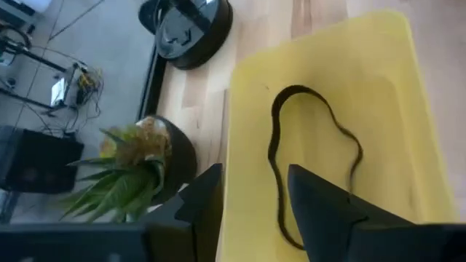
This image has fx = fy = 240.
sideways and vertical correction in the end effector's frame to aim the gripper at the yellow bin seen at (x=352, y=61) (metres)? The sideways and vertical offset from the gripper's axis to the yellow bin seen at (x=352, y=61) is 0.088 m right and 0.045 m up.
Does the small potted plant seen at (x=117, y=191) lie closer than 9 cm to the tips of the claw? no
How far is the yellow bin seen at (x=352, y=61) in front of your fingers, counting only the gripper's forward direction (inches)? 4.4 in forward.
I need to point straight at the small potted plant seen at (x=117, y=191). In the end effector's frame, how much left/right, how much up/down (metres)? To center the small potted plant seen at (x=117, y=191) on the tool axis, the gripper moves 0.106 m left and 0.055 m down.
